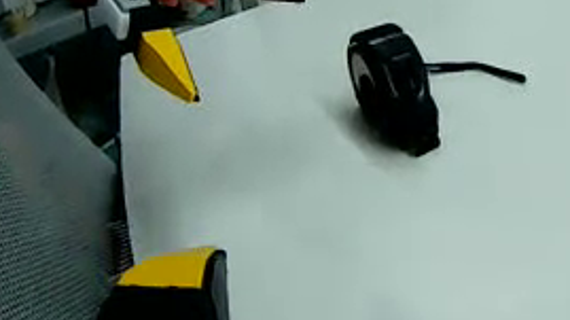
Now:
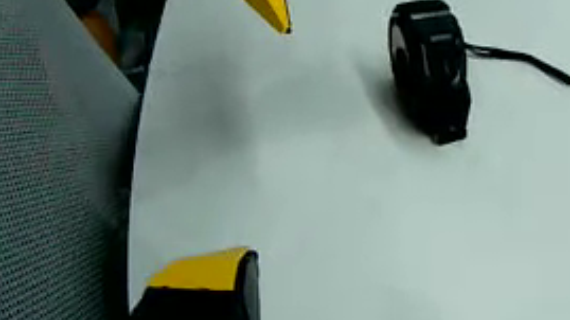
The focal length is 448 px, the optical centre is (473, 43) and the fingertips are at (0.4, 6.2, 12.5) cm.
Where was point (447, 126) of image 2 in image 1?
[420, 137]
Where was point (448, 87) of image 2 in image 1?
[415, 102]
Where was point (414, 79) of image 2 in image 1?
[381, 100]
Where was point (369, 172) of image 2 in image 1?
[347, 193]
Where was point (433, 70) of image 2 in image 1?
[400, 89]
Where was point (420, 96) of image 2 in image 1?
[388, 115]
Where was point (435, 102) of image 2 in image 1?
[403, 119]
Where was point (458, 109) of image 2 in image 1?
[427, 120]
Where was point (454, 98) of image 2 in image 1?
[421, 111]
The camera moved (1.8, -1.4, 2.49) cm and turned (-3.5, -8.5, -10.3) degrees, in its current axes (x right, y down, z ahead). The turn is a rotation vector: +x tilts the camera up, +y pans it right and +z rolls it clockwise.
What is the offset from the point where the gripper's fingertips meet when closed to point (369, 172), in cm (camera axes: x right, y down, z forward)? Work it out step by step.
Match in image 1: (347, 193)
Lens distortion: too large to triangulate
Depth by eye ≈ 30.5 cm
Right of the camera ≈ -7.4 cm
Down from the camera ≈ 9.2 cm
Offset = (right, down, depth) − fingertips = (-7.4, 9.2, 30.5) − (0.4, 6.2, 12.5) = (-7.8, 3.0, 18.0) cm
Would the fingertips close on that exact spot? no
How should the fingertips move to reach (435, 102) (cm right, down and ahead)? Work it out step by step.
Match in image 1: (403, 119)
Lens distortion: small
Corrected for the turn = (403, 119) rotated by (3.5, 8.5, 10.3) degrees = (460, 83)
Parallax in x = 460 − 435 = 25 px
Pixels from centre = 460 − 473 = -13 px
Depth = (focal length × move right − pixels from centre × move ahead) / parallax = (448 × 1.8 − (-13) × 2.49) / 25 = (806.4 − (-32.37)) / 25 = 838.77 / 25 = 33.6 cm
Right of the camera = (x − centre x) × depth / focal length = (435 − 473) × 33.6 / 448 = -2.9 cm
Down from the camera = (y − centre y) × depth / focal length = (102 − 43) × 33.6 / 448 = 4.4 cm
Offset = (right, down, depth) − fingertips = (-2.9, 4.4, 33.6) − (0.4, 6.2, 12.5) = (-3.3, -1.8, 21.1) cm
Would the fingertips close on that exact spot? no
